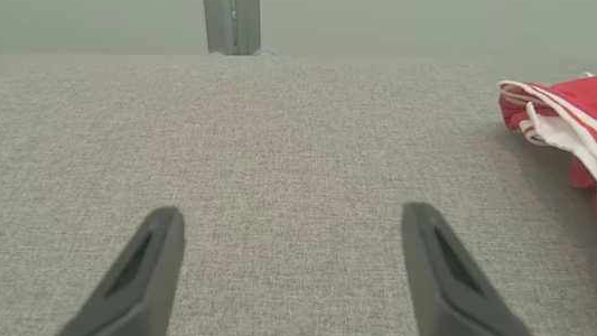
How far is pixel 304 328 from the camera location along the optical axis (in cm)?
21.4

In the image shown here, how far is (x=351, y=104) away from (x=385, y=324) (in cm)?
18.3

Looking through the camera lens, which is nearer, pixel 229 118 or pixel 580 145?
pixel 580 145

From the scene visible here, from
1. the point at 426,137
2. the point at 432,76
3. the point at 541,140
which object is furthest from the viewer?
the point at 432,76

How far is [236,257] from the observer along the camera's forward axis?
0.798 feet

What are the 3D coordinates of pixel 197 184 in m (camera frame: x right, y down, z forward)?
(-0.052, 0.009, 0.285)

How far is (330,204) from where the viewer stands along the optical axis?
27.4 centimetres

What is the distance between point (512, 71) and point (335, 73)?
138 millimetres

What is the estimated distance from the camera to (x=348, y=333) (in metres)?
0.21

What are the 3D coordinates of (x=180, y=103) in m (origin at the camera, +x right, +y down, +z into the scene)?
(-0.078, -0.042, 0.362)

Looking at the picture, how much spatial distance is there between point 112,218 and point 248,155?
0.08 meters

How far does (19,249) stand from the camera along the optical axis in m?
0.24

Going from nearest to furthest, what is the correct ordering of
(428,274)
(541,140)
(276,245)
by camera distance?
(428,274)
(276,245)
(541,140)

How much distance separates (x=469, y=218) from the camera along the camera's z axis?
27.1cm

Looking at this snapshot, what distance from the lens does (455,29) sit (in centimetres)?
76.7

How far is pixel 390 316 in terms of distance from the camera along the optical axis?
0.724 ft

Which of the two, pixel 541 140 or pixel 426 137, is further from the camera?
pixel 426 137

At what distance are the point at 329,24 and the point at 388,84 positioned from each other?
15.24 inches

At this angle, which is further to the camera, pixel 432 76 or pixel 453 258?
pixel 432 76

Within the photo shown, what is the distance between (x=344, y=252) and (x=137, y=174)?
0.393 ft

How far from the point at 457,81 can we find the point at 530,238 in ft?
0.59

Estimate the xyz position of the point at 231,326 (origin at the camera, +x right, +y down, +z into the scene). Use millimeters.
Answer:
(-26, 62, 214)

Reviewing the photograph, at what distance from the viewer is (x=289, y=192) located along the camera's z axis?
0.28 m
